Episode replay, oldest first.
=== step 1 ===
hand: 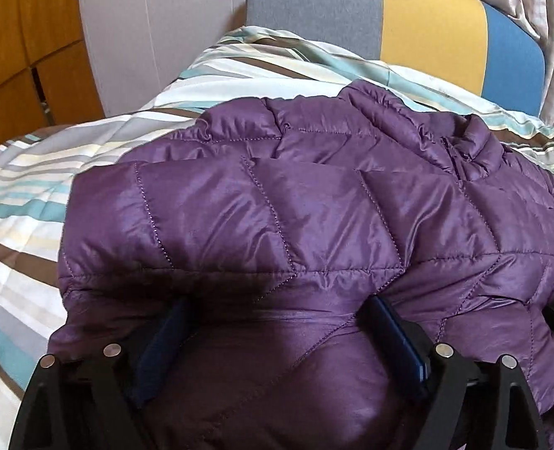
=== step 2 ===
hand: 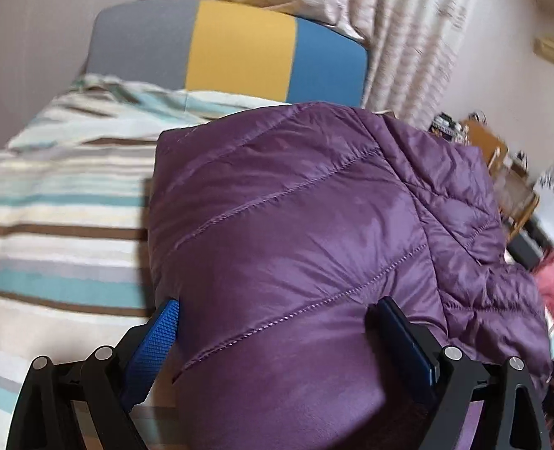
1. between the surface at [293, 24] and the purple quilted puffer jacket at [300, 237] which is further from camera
That would be the surface at [293, 24].
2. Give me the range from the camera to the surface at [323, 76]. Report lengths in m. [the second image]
That's 0.914 m.
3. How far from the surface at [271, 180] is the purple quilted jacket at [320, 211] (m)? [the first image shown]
The distance is about 0.026 m.
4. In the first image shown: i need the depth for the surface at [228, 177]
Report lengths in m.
Its depth is about 0.114 m.
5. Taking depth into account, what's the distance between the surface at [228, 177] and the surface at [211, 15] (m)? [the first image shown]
They're about 1.096 m apart.
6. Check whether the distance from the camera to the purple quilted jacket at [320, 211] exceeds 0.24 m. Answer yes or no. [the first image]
no
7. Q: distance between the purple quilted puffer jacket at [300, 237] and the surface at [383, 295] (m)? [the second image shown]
Approximately 0.050 m.
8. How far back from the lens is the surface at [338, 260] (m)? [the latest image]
About 0.116 m.
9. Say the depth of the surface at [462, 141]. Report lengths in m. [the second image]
I'd say 1.408 m.
